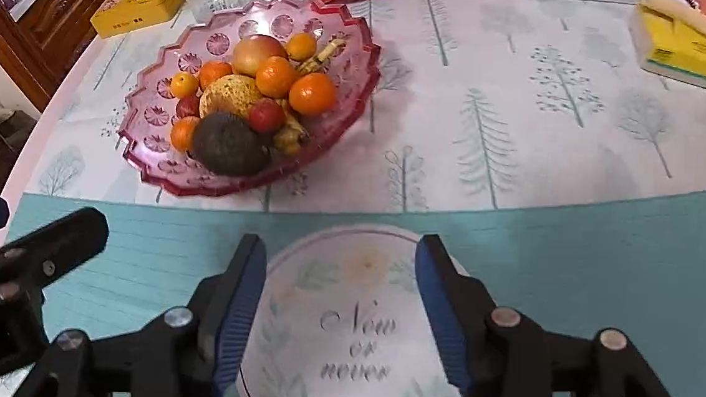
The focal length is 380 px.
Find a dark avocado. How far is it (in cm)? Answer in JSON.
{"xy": [226, 146], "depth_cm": 30.8}
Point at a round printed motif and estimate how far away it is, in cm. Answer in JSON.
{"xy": [340, 377], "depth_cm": 25.0}
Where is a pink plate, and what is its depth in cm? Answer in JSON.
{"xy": [354, 70], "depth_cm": 37.0}
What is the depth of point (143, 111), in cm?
38.0
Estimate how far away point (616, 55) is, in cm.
39.3
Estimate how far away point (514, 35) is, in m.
0.438
